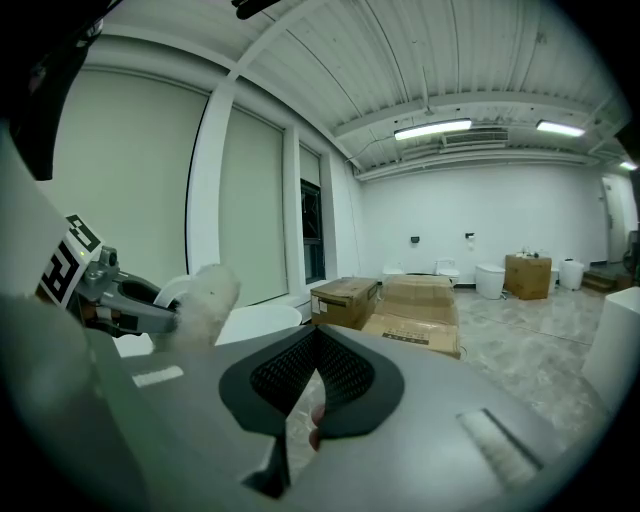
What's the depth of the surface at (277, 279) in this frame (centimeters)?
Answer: Its depth is about 154.4 cm.
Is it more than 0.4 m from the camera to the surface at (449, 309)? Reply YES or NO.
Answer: YES
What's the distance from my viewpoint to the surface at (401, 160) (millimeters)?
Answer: That's 2423 mm.
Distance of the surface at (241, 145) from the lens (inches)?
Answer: 46.9 in from the camera.
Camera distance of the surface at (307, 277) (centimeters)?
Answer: Somewhere near 219.0 cm.
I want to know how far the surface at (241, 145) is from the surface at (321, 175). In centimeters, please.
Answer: I'd say 133.1 cm.
